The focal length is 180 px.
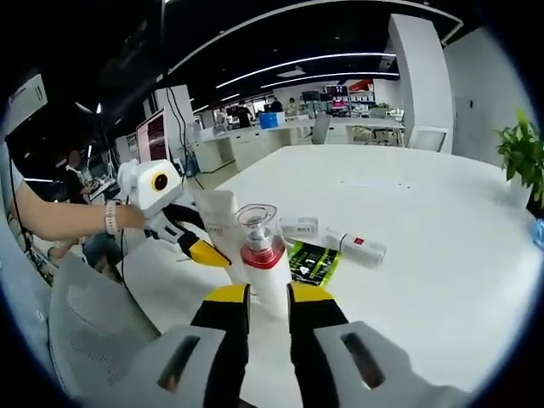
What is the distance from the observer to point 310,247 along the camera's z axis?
32.3cm

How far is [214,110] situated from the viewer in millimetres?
5074

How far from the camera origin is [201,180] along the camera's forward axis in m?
3.402

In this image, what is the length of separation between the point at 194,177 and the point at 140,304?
3.784m

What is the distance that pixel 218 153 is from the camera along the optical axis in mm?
3743

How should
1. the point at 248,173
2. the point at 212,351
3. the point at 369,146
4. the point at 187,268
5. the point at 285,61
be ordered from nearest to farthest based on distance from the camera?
1. the point at 212,351
2. the point at 187,268
3. the point at 248,173
4. the point at 369,146
5. the point at 285,61

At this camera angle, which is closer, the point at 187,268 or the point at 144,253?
the point at 187,268

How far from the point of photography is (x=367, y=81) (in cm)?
433.8

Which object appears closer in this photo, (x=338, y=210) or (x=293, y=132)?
(x=338, y=210)

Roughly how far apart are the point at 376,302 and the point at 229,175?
327.2cm

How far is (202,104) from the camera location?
490.7 cm

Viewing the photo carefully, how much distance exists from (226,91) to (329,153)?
17.788ft

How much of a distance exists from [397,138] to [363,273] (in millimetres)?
3675

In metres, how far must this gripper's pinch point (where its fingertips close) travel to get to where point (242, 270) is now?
0.087

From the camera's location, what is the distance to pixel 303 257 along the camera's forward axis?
1.005 feet

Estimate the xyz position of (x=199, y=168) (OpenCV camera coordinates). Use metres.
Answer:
(-1.597, -0.792, 3.797)

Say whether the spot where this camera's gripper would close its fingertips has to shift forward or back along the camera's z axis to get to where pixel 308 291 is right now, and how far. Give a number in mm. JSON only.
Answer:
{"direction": "back", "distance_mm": 36}

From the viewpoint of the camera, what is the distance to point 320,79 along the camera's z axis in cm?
478.9

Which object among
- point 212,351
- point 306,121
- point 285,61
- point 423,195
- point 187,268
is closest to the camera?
point 212,351

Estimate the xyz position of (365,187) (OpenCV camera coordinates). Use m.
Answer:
(0.289, -0.049, 0.488)

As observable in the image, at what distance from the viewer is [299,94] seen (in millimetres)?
5047

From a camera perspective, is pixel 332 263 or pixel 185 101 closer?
pixel 332 263

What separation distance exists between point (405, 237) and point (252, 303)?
311 millimetres

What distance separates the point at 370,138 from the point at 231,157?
3322 mm

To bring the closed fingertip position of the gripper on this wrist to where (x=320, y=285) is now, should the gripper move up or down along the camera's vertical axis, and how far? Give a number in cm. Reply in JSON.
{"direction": "down", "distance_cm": 7.0}

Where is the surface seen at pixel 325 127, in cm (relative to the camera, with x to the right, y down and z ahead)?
(63.6, -88.1, 186.1)

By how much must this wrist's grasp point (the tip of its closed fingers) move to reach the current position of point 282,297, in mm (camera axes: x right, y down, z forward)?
(4, 53, 60)
